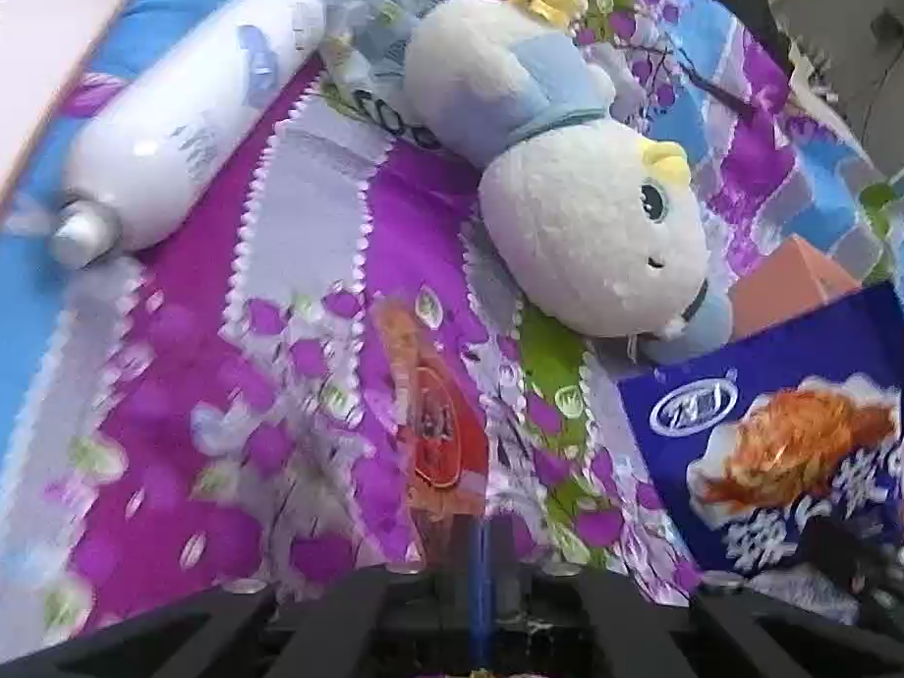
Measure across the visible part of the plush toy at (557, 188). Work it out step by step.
True size ≈ 9.8 cm
Edge pixels: (488, 231), (642, 137)
Size in the image = sqrt((642 - 488)^2 + (231 - 137)^2) = 180 px
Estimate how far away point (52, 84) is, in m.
0.291
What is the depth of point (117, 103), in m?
0.257
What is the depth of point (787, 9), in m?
1.847
